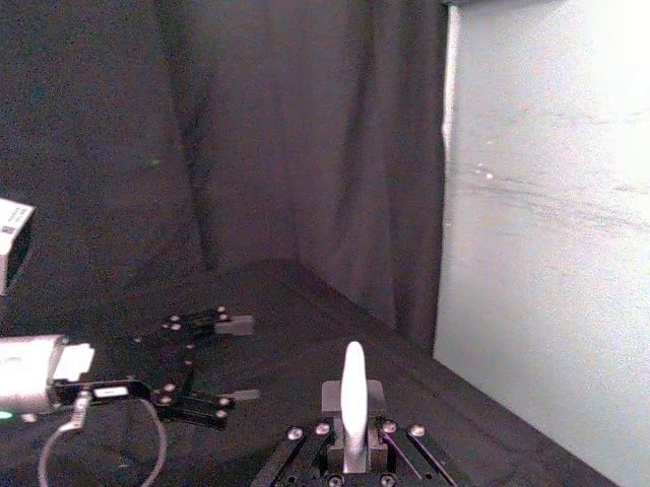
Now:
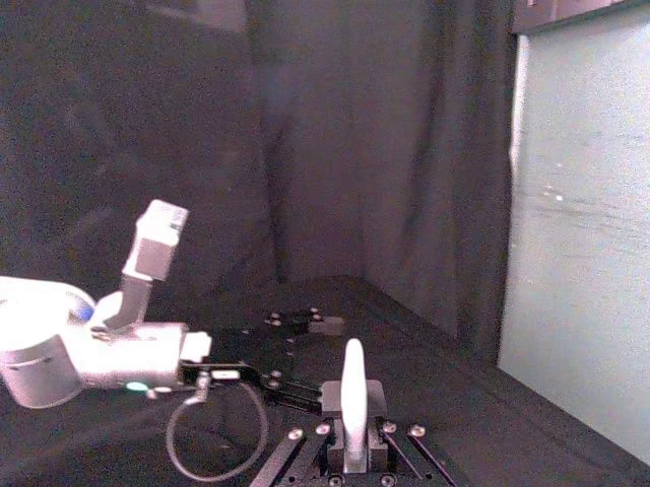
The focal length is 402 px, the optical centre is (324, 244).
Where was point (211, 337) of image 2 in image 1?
[95, 349]
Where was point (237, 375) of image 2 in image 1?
[125, 392]
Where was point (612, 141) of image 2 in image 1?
[538, 118]
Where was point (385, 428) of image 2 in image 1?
on the gripper
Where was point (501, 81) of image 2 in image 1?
[432, 55]
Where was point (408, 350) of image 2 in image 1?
[338, 340]
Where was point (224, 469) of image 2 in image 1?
out of view
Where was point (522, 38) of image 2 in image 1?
[453, 8]
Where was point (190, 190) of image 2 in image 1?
[96, 173]
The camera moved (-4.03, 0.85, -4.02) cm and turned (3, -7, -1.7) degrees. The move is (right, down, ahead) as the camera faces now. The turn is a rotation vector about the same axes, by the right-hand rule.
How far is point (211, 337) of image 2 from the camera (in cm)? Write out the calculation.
Match in image 1: (95, 349)
Lens distortion: small
Without the rotation = (95, 349) rotated by (-3, 7, 1.7) degrees = (150, 359)
Parallax in x = 150 − 211 = -61 px
Pixels from centre = 150 − 324 = -174 px
Depth = (focal length × move right − pixels from centre × move ahead) ÷ parallax = (402 × (-4.03) − (-174) × (-4.02)) ÷ (-61) = (-1620.06 − 699.48) ÷ (-61) = -2319.54 ÷ (-61) = 38.0 cm
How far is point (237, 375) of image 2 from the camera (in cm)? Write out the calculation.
Match in image 1: (125, 392)
Lens distortion: small
Without the rotation = (125, 392) rotated by (-3, 7, 1.7) degrees = (175, 403)
Parallax in x = 175 − 237 = -62 px
Pixels from centre = 175 − 324 = -149 px
Depth = (focal length × move right − pixels from centre × move ahead) ÷ parallax = (402 × (-4.03) − (-149) × (-4.02)) ÷ (-62) = (-1620.06 − 598.98) ÷ (-62) = -2219.04 ÷ (-62) = 35.8 cm
